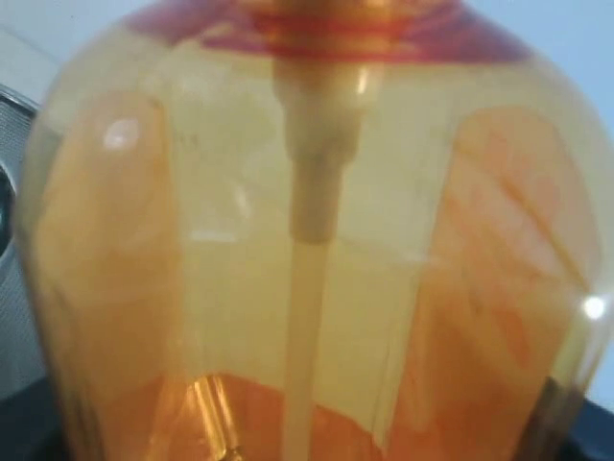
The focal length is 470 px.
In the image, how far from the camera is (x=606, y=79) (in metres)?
0.36

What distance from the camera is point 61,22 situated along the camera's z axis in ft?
1.42

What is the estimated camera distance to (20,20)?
439mm

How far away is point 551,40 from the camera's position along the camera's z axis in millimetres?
357

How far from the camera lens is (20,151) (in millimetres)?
229

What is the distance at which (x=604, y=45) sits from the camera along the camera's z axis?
1.152 feet

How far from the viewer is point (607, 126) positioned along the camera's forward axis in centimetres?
37.3
